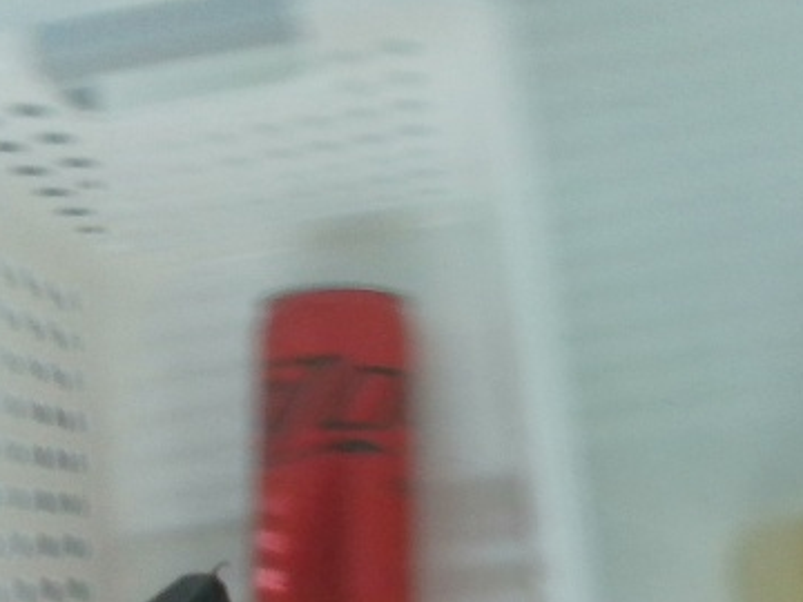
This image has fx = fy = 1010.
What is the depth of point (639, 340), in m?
0.403
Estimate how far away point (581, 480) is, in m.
0.392
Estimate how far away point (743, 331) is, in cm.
40.3
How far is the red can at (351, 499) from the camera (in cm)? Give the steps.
Actual size ≈ 4.7 cm
Endpoints: (257, 499), (409, 499)
Size in the image = 409 - 257 = 152 px
Distance from the camera = focal length × actual size / size in the image = 1010 × 4.7 / 152 = 31.2 cm
